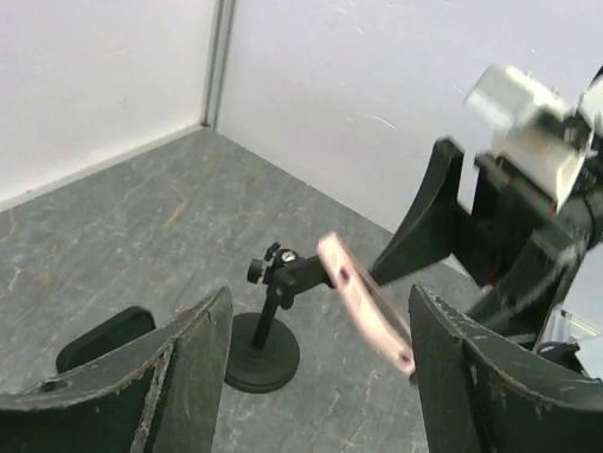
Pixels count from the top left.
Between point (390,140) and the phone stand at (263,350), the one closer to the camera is the phone stand at (263,350).
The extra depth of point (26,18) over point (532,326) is 34 centimetres.
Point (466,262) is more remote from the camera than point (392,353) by 8 centimetres.
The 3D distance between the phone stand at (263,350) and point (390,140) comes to 45 centimetres.
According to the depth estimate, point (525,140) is 25 centimetres from the camera.
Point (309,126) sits 90 centimetres from the camera.
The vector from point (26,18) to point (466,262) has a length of 61 centimetres.
